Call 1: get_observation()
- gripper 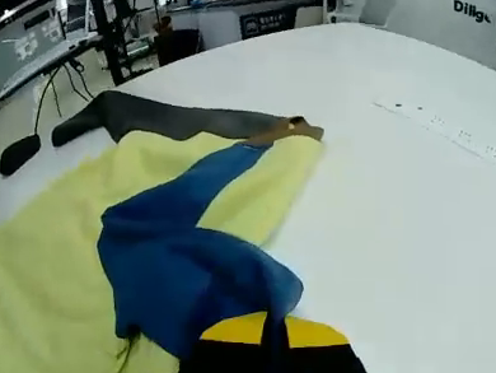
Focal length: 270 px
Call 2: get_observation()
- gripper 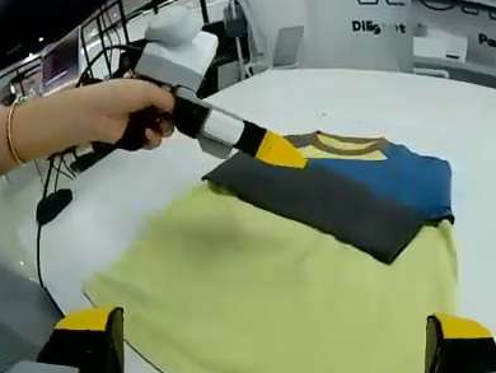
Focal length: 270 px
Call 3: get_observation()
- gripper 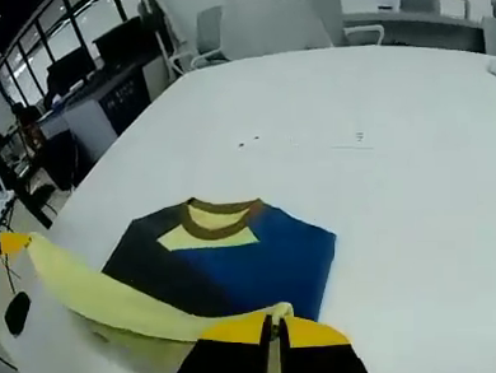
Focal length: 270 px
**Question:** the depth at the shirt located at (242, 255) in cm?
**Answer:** About 33.7 centimetres from the camera.

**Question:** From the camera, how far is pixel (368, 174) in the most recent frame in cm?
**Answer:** Around 37.6 centimetres.

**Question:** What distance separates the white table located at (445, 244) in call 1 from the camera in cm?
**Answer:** Looks like 18.2 centimetres.

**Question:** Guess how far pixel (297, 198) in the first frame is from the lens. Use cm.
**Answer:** It's roughly 25.9 centimetres from the lens.

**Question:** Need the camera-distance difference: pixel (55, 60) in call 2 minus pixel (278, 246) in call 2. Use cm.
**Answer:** Pixel (55, 60) in call 2 sits 33.2 centimetres further back.

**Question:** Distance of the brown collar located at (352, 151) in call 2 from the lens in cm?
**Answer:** Maybe 39.5 centimetres.

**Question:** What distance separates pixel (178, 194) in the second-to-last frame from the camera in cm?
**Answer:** Roughly 39.6 centimetres.

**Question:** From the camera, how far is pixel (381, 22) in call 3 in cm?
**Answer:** Roughly 146.8 centimetres from the viewpoint.

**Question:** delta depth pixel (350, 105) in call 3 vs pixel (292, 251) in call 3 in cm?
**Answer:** It's 20.9 centimetres farther away.

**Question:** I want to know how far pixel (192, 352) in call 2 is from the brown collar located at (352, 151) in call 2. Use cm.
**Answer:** Close to 35.3 centimetres.

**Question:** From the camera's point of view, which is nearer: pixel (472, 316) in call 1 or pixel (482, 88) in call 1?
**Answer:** Pixel (472, 316) in call 1 is nearer the lens.

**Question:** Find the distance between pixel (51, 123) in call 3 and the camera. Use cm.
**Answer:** Approximately 201.9 centimetres.

